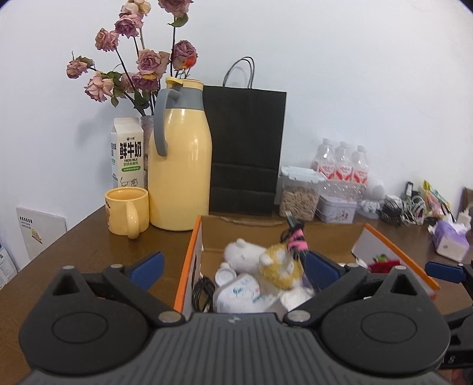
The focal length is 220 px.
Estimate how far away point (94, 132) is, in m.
0.638
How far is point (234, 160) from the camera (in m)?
0.561
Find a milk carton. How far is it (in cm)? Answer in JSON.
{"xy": [127, 133], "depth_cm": 47.4}
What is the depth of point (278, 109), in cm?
51.1
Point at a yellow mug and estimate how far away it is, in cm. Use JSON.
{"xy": [127, 205], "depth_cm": 37.7}
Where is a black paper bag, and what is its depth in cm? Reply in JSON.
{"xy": [245, 119], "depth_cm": 53.3}
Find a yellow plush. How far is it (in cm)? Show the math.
Pixel: (278, 266)
Opposite edges: (267, 280), (293, 259)
Size in the image = √((293 - 267)² + (280 - 259)²) = 33 px
Physical size ≈ 3.8 cm
Depth = focal length × physical size / size in the image = 220 × 3.8 / 33 = 25.3 cm
